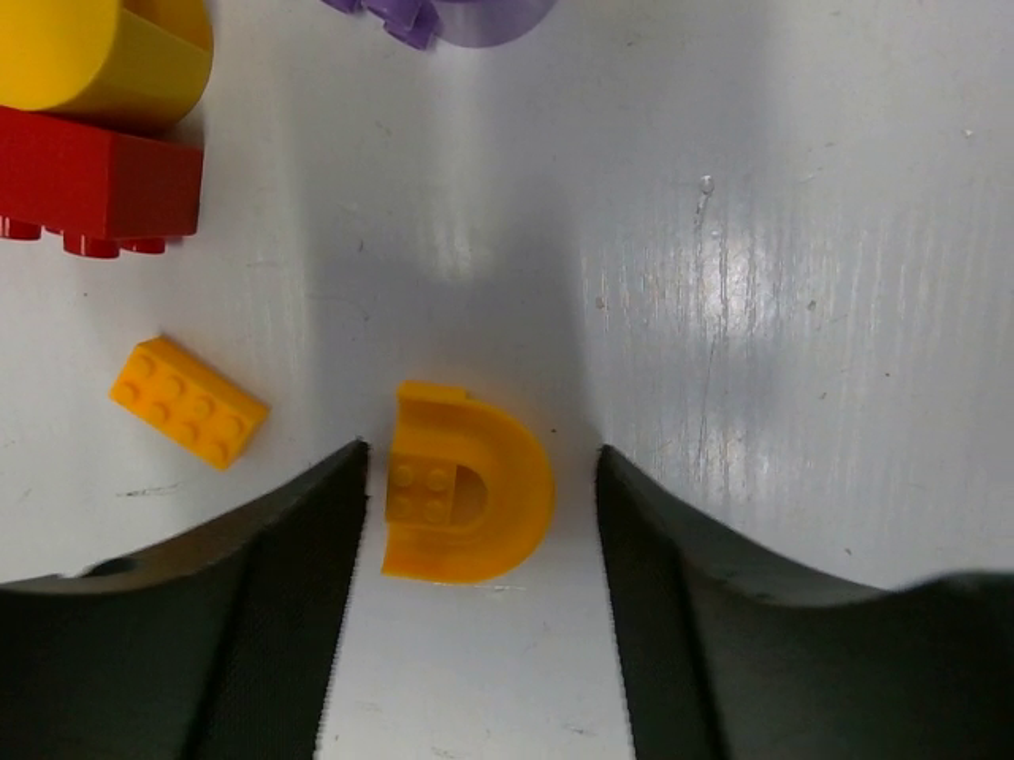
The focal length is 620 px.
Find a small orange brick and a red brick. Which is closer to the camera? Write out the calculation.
Small orange brick: at (187, 401), depth ≈ 14.3 cm
Red brick: at (95, 181), depth ≈ 10.9 cm
Comparison: 10.9 < 14.3
Closer: red brick
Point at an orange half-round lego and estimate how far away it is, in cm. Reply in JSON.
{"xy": [471, 504], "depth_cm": 15.1}
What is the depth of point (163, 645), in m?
0.064
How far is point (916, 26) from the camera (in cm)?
12.4
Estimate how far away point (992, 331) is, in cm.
14.0
